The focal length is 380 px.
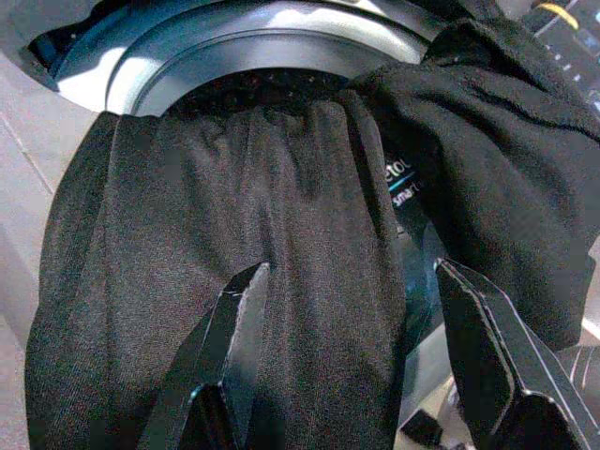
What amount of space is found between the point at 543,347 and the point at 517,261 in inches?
2.56

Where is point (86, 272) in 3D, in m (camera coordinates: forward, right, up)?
(0.109, -0.063, -0.014)

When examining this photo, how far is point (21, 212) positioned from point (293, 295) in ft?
0.280

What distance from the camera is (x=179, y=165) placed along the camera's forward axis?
129 millimetres

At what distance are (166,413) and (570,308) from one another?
136 millimetres

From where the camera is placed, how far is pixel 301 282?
117mm

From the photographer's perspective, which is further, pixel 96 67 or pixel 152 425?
pixel 96 67

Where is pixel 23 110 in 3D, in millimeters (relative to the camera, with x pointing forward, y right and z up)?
(130, -97, 40)

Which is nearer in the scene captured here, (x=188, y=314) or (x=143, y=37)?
(x=188, y=314)

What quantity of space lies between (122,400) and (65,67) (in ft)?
1.016

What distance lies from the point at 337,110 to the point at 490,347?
0.342 ft

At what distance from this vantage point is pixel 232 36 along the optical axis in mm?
468

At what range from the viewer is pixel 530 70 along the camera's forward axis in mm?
159

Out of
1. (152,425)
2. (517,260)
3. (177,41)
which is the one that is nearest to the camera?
(152,425)

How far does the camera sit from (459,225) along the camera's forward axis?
0.451 ft

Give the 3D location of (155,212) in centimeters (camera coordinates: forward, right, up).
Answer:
(11.9, -4.7, 0.4)

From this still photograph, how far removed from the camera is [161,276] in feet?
0.358

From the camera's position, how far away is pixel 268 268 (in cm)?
11.8

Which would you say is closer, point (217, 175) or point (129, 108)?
point (217, 175)

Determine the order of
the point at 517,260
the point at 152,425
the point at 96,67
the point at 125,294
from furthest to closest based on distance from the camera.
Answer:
the point at 96,67, the point at 517,260, the point at 125,294, the point at 152,425

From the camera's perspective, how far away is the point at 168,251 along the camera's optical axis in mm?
114

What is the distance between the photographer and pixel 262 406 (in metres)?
0.102

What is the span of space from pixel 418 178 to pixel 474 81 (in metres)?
0.047
